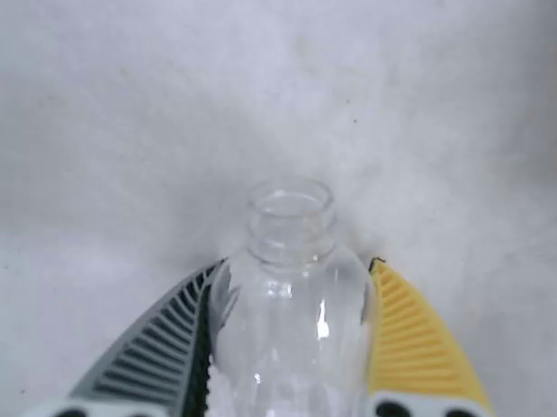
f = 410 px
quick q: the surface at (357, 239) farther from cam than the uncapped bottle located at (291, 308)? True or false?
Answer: True
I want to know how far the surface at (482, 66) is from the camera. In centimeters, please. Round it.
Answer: 11 cm
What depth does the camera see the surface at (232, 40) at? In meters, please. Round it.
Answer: 0.11 m
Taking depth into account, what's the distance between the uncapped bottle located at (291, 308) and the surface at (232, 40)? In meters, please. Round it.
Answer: 0.07 m
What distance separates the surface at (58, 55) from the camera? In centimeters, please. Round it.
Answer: 11 cm
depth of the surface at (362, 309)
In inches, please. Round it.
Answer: 4 in
